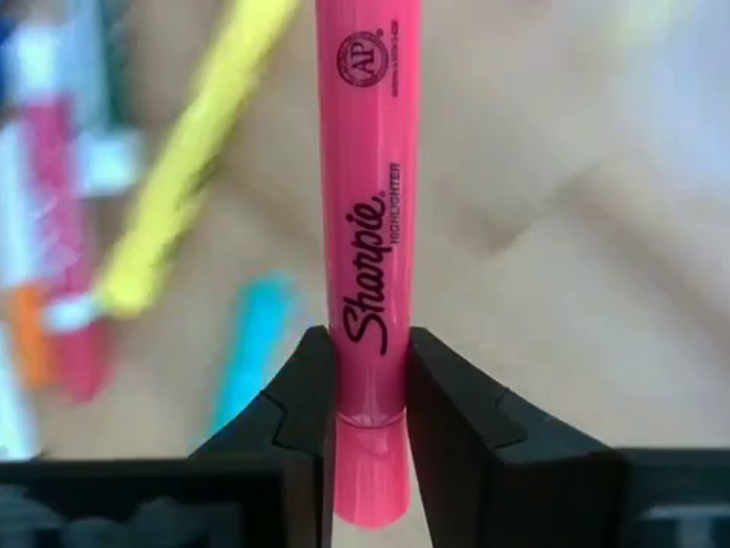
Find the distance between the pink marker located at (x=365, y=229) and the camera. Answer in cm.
Approximately 8.5 centimeters.
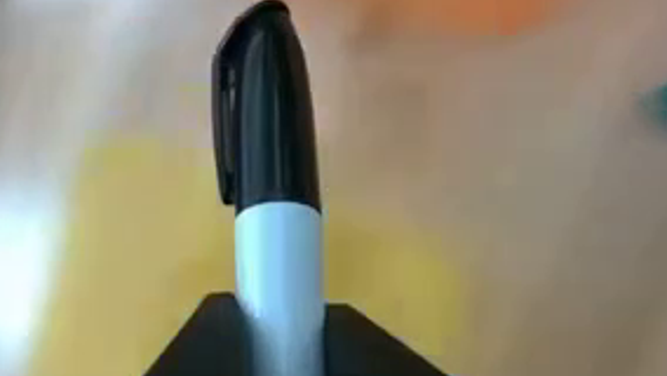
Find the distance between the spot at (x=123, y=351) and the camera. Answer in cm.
Approximately 30.0 centimeters.
